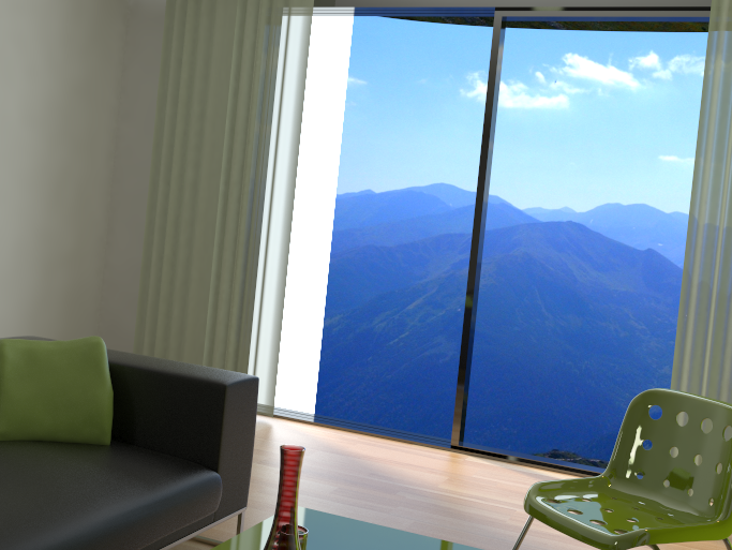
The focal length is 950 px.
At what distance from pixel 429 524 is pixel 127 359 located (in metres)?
1.43

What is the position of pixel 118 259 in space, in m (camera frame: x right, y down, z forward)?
(-1.60, -0.10, 6.05)

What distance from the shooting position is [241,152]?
5596mm

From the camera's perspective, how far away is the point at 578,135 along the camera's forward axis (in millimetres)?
11087

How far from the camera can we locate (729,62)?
182 inches

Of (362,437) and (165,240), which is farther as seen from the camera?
(165,240)

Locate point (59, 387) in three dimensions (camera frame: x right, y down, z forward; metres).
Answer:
(-1.01, 0.37, 3.11)

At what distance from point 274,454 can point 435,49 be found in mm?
7577

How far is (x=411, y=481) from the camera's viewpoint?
179 inches

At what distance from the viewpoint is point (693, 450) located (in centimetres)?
296

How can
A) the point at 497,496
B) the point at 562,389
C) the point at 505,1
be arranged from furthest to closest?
the point at 562,389
the point at 505,1
the point at 497,496

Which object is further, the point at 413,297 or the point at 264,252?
the point at 413,297

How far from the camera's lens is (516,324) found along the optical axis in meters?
11.3

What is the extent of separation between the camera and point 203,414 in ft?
10.4

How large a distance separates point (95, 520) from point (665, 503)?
1.70m

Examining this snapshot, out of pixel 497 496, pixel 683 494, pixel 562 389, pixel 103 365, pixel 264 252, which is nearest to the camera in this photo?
pixel 683 494

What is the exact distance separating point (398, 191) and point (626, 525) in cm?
883

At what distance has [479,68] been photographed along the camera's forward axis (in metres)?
11.3

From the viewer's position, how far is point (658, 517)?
9.50 feet

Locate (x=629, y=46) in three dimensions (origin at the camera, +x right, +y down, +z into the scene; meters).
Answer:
(3.00, -2.60, 10.89)

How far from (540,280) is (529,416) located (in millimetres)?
1600

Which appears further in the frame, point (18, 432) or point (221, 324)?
point (221, 324)

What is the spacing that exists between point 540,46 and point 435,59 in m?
1.23
